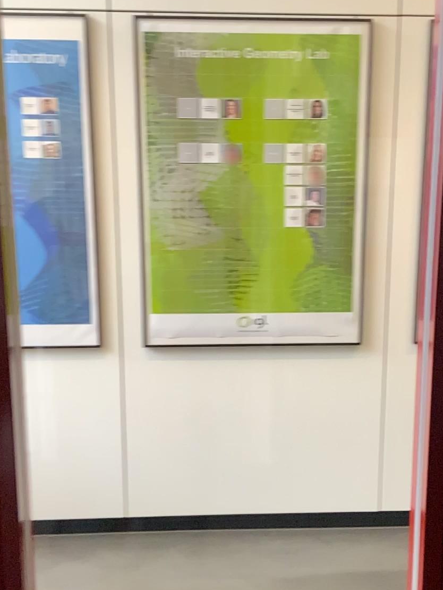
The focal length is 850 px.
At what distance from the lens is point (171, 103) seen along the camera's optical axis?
3.42 metres

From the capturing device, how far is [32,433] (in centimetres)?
358

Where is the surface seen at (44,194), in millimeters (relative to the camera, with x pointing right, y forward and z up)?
(-724, 3539, 407)

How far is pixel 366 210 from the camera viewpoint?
3.52 meters

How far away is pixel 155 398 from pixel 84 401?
36 centimetres

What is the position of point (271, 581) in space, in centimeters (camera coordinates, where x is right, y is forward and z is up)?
(19, 322, -111)

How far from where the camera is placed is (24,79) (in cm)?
339

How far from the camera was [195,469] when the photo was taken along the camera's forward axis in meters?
3.65

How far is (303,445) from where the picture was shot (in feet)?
12.0

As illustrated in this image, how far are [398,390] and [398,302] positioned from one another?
0.39 m

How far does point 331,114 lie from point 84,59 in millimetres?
986

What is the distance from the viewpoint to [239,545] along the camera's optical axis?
3.55m

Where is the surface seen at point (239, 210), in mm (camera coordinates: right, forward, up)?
(74, 3465, 340)

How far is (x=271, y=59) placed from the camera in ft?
11.1

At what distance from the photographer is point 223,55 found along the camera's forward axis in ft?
11.1
